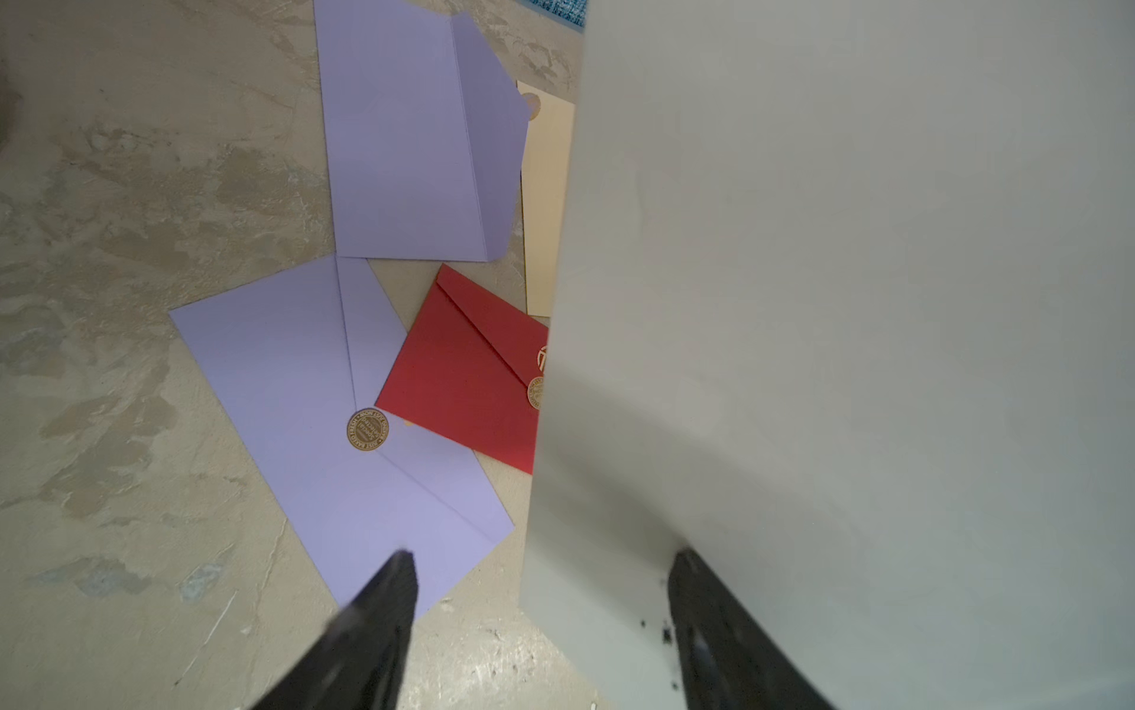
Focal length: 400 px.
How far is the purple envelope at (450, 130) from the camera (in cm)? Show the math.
Real size ≈ 14.8 cm
Edge pixels: (325, 130), (526, 130)
Apparent size = 526 - 325 = 201 px
Distance from the camera = focal length × real size / apparent size = 400 × 14.8 / 201 = 29.5 cm
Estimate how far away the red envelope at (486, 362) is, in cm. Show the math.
Real size ≈ 10.7 cm
Edge pixels: (452, 440), (511, 306)
Apparent size = √((511 - 452)² + (440 - 306)²) = 146 px
Distance from the camera = focal length × real size / apparent size = 400 × 10.7 / 146 = 29.3 cm
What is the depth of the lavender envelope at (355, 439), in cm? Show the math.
Real size ≈ 21.7 cm
Edge pixels: (262, 279), (445, 592)
Apparent size = √((445 - 262)² + (592 - 279)²) = 363 px
Distance from the camera = focal length × real size / apparent size = 400 × 21.7 / 363 = 23.9 cm
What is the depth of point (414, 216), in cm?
29.8
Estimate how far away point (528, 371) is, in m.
0.318
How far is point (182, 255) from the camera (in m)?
0.227
